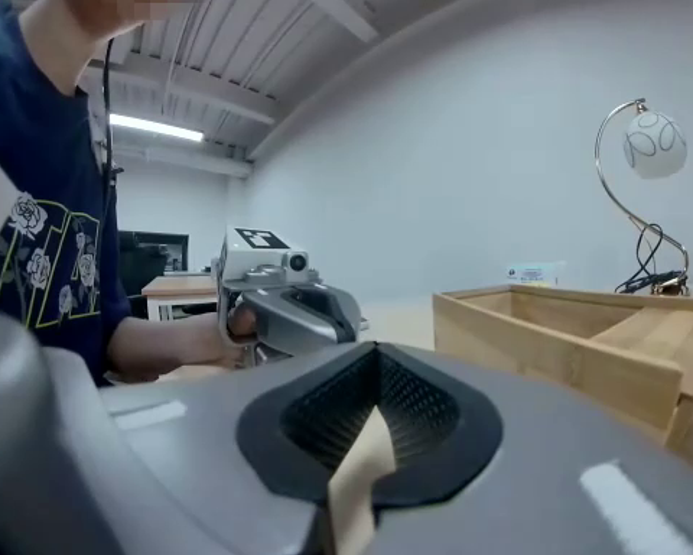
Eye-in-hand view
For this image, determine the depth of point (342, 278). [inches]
71.7

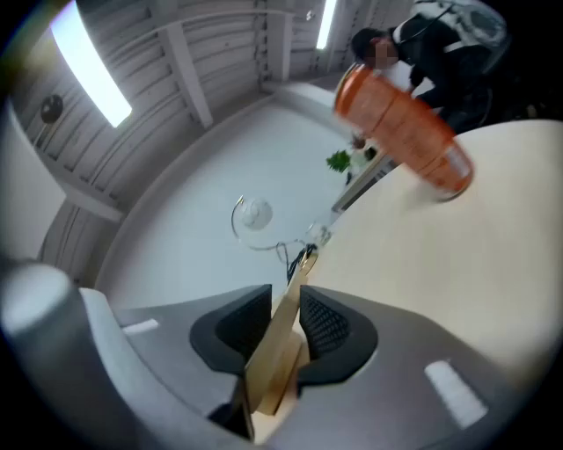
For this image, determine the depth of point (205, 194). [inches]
53.8

